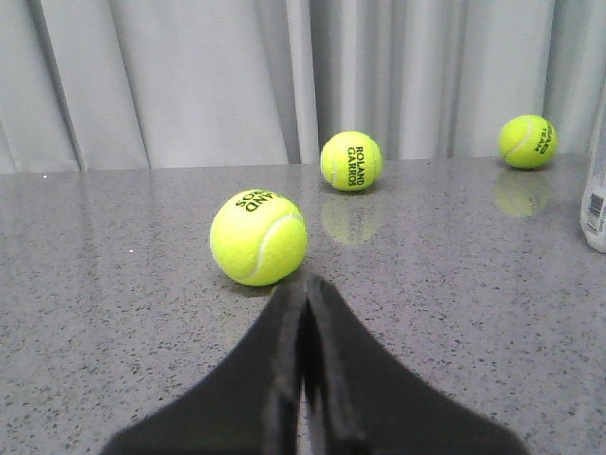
Looking through the camera, the tennis ball at (258, 237) is about 29.8 cm away.
Edge to edge, the tennis ball at (258, 237) spans 6.7 cm.
